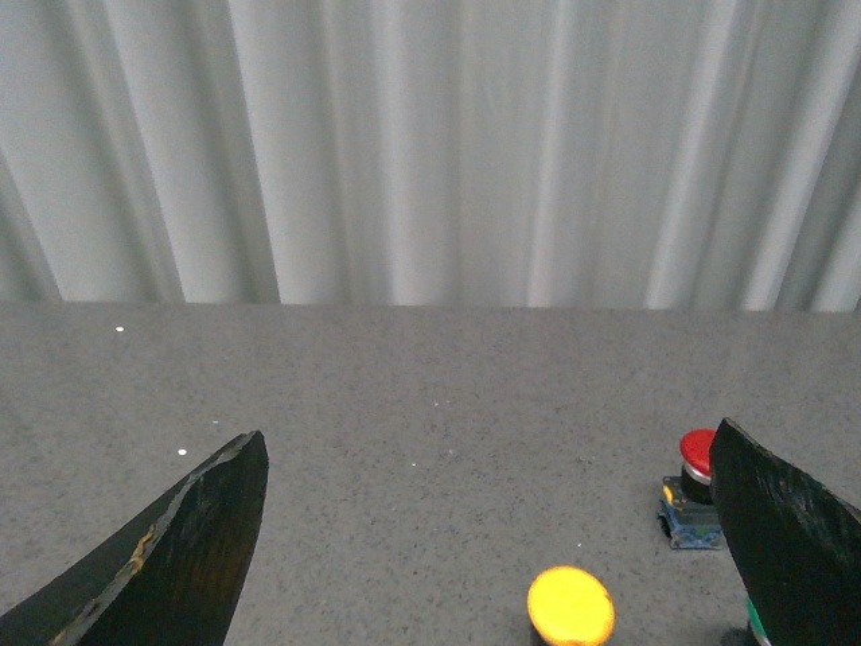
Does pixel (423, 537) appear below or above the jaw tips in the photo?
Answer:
below
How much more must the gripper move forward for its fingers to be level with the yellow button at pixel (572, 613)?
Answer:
63 millimeters
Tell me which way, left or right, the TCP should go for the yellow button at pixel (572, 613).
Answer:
right
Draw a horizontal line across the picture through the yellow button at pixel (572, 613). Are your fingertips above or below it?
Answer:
above
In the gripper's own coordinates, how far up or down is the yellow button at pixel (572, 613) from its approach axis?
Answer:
down: 155 millimeters
